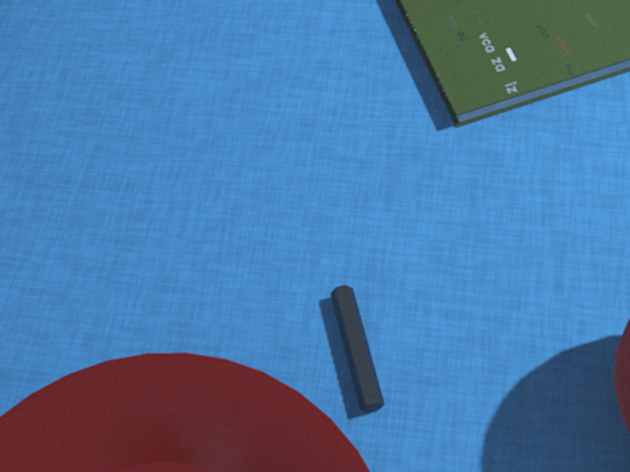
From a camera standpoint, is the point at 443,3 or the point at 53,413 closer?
the point at 53,413

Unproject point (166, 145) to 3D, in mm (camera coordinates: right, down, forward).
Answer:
(-66, -40, 405)

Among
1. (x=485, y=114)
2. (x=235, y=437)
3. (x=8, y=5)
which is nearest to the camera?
(x=235, y=437)

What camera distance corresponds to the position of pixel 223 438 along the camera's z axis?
32.9cm

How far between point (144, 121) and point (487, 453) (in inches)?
8.21

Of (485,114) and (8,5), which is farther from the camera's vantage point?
(8,5)

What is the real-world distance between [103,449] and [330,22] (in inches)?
8.60

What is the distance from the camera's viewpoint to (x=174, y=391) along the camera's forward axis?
0.336 m

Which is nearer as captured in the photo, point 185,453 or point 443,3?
point 185,453

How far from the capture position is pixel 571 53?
0.393 meters

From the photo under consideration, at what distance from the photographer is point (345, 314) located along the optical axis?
1.144 ft

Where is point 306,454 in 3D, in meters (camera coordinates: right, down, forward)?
(-0.003, 0.076, 0.320)

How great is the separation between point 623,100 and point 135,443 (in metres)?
0.244

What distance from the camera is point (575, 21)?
40.1 centimetres

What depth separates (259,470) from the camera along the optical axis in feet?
1.063

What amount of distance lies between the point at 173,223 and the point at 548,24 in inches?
7.28

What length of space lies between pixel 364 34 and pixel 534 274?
0.463 feet

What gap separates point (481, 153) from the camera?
1.263 ft

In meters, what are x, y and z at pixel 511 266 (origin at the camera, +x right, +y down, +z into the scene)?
(0.077, 0.012, 0.359)

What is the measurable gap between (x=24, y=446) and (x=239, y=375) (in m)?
0.082

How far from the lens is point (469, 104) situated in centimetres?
38.6

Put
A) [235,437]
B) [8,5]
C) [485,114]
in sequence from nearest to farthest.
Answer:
1. [235,437]
2. [485,114]
3. [8,5]

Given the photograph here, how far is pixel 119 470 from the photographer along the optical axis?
13.13 inches
